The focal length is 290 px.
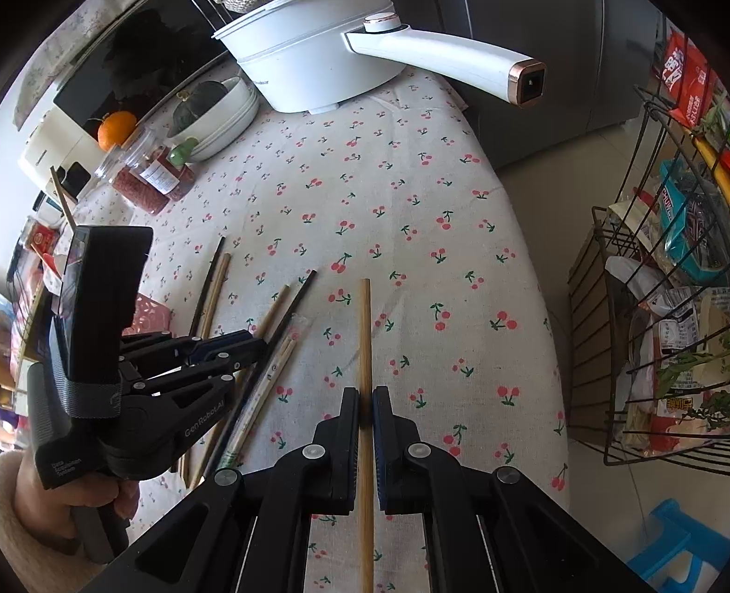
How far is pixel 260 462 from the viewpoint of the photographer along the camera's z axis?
0.175 meters

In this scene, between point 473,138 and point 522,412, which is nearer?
point 522,412

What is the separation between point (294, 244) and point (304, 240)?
0.40 inches

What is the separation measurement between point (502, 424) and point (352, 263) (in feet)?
0.503

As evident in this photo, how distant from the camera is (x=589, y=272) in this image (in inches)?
11.75

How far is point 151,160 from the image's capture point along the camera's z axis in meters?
0.286

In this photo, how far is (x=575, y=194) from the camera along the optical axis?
0.495 m

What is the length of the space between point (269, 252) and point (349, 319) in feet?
0.353

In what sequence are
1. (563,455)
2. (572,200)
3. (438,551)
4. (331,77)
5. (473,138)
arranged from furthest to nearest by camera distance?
(572,200)
(331,77)
(473,138)
(563,455)
(438,551)

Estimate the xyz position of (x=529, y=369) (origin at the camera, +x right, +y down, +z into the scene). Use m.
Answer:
(0.099, 0.042, 0.147)

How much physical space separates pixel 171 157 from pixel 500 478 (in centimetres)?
46.4

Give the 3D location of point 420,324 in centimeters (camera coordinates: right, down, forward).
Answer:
(3.6, 1.8, 18.1)

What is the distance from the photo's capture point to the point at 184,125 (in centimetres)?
31.6

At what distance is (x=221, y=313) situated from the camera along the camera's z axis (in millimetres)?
241

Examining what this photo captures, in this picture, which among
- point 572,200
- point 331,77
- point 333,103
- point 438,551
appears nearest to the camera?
point 438,551

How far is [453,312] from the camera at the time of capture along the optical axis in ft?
0.579

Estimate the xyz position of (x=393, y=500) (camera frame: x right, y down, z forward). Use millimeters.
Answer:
(7, 50, 58)

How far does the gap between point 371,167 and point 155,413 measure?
25.6 cm

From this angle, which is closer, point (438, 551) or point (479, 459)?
point (438, 551)

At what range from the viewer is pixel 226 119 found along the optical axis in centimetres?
32.5

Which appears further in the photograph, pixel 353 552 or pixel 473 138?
pixel 473 138

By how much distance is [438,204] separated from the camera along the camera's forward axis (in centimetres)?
21.5

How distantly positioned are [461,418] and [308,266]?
0.161 metres
